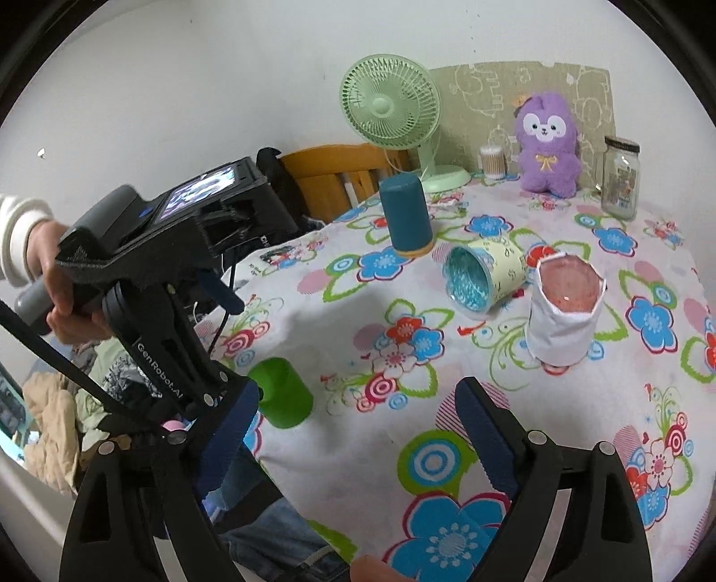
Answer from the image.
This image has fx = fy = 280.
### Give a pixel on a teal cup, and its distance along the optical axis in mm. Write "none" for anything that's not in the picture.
405,215, 338 millimetres

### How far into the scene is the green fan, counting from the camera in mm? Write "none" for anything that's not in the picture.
410

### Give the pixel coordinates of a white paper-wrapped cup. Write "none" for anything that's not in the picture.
564,308

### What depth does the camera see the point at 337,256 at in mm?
444

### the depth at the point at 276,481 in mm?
189

